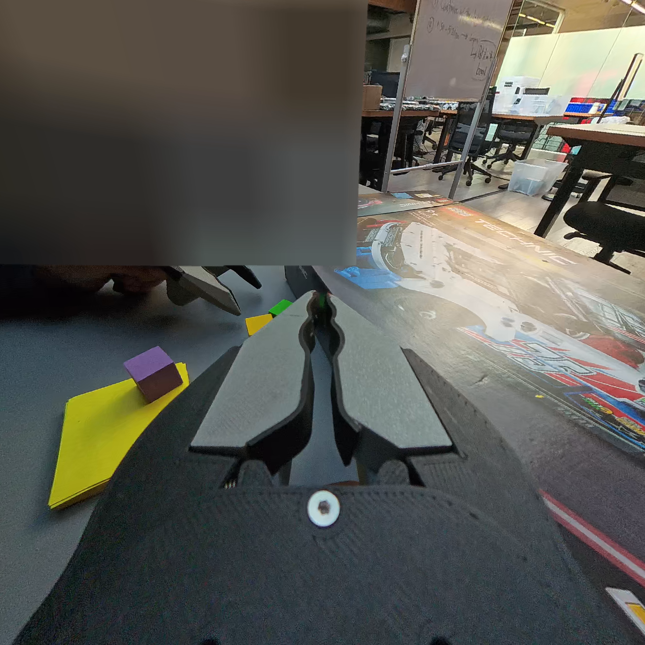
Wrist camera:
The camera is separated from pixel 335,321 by 11cm.
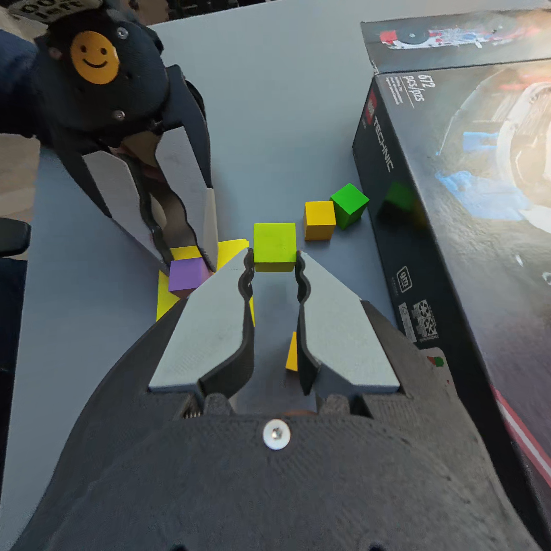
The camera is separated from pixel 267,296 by 20cm.
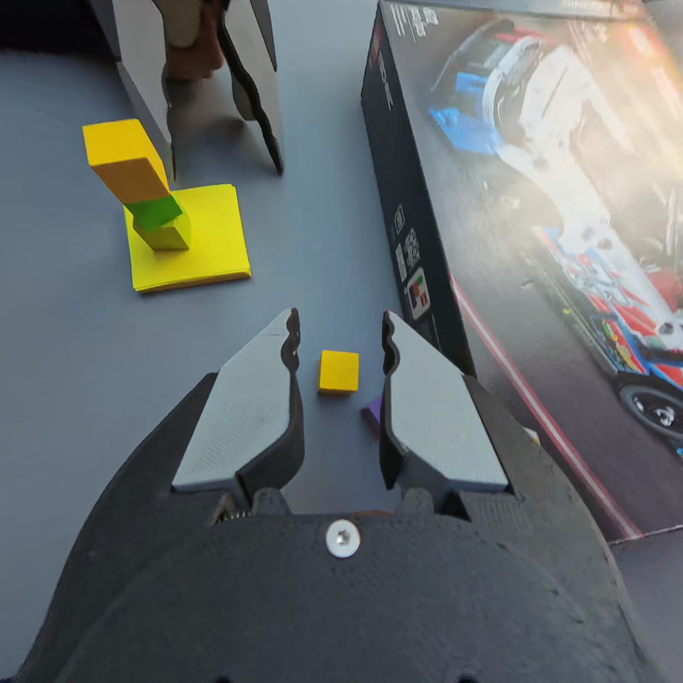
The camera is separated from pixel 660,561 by 20cm.
